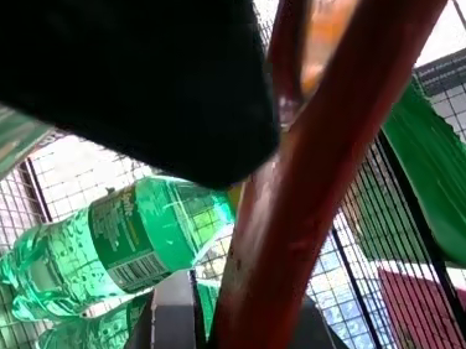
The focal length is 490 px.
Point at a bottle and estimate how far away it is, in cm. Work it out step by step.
Pixel: (150, 229)
Edges: (15, 292), (226, 196)
Size in pixels = sqrt((226 - 15)^2 + (292 - 196)^2) = 232 px
Actual size: about 13.5 cm
Depth = focal length * actual size / size in pixels = 490 * 13.5 / 232 = 28.5 cm
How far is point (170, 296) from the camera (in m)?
0.082
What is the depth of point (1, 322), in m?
0.280
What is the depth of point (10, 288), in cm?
30.3
